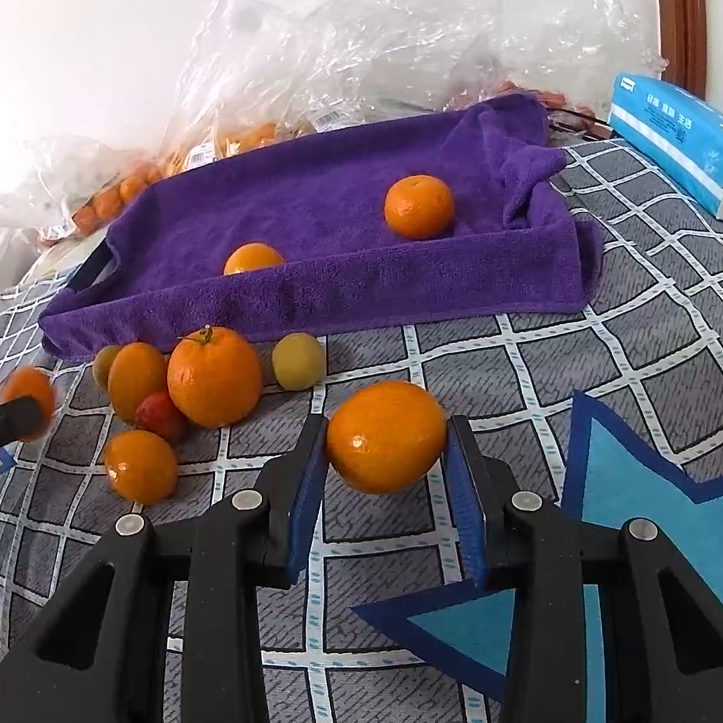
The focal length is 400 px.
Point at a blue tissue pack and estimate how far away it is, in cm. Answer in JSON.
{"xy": [698, 167], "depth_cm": 18.9}
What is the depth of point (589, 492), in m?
0.109
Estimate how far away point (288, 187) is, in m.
0.316
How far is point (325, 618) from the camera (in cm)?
9.3
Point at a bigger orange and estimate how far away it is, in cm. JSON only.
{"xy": [388, 434], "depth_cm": 9.9}
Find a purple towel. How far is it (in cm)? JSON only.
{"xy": [309, 196], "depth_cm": 29.1}
